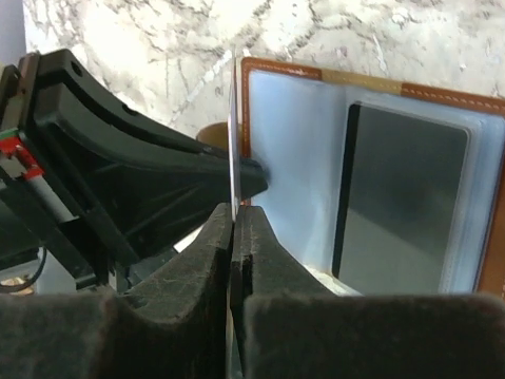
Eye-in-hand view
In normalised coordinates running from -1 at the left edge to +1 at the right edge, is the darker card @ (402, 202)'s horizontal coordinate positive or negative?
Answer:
positive
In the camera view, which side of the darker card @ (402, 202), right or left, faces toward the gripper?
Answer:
left
